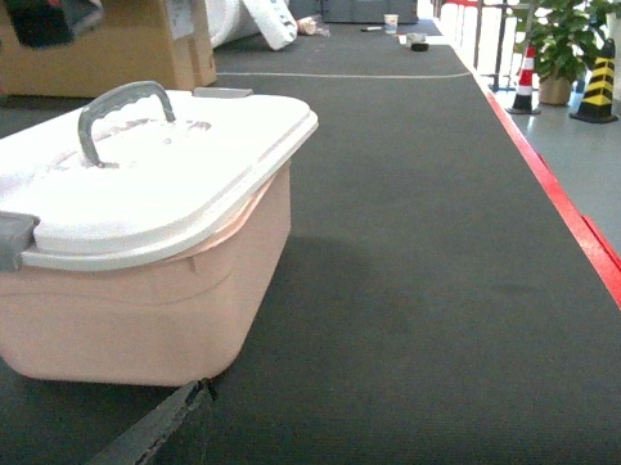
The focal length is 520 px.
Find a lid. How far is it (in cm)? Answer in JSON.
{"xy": [172, 180], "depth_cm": 35.2}
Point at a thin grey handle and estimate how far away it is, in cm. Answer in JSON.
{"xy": [126, 94], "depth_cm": 41.1}
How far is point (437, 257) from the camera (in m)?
0.608
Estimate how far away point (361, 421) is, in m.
0.402
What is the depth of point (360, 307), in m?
0.518
